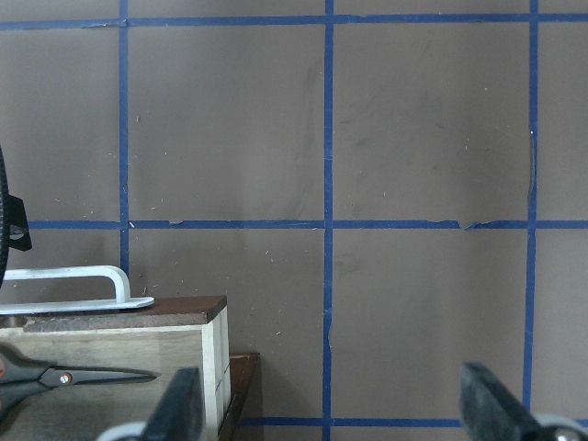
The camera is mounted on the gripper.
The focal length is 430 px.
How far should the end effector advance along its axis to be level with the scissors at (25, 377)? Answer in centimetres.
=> 16.6
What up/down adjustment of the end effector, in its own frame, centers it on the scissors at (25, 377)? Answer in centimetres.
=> 8.3 down
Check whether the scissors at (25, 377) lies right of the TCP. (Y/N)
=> N
